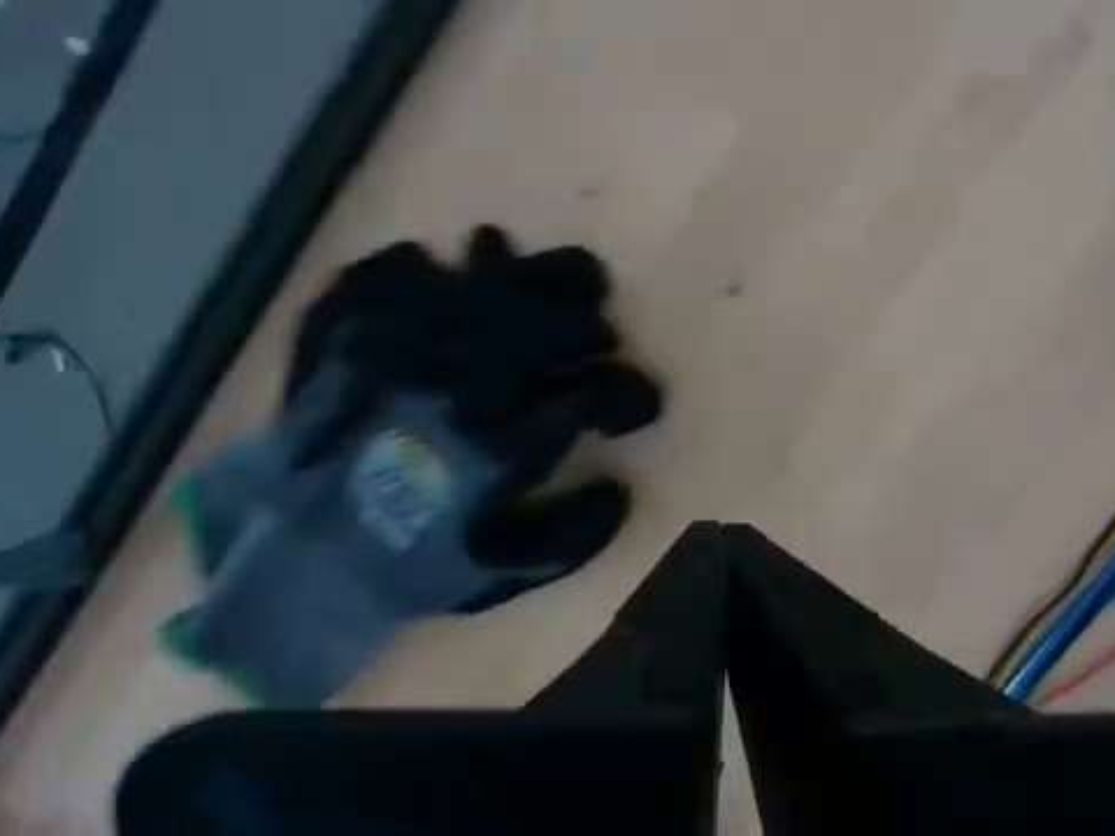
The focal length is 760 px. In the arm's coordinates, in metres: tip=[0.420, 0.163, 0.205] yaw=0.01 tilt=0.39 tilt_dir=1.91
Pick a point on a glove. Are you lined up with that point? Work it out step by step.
Glove: at (414, 465)
Going straight down, the gripper lands at: (752, 480)
Gap right in the image ≈ -0.134 m
Gap up in the image ≈ 0.007 m
Image right, in the arm's axes = (cos(yaw), sin(yaw)) = (cos(0.01), sin(0.01)) = (1.000, 0.010)
Image up, in the arm's axes = (-sin(yaw), cos(yaw)) = (-0.010, 1.000)
Move = gap right · image right + gap up · image up = -0.134 · (1.000, 0.010) + 0.007 · (-0.010, 1.000) = (-0.134, 0.006) m
Target = tip + move = (0.420, 0.163) + (-0.134, 0.006) = (0.286, 0.169) m
Distance to move = √((-0.134)² + 0.006²) = 0.134 m
Lined up (within 0.02 m)? 0.134 ≥ 0.02, so no
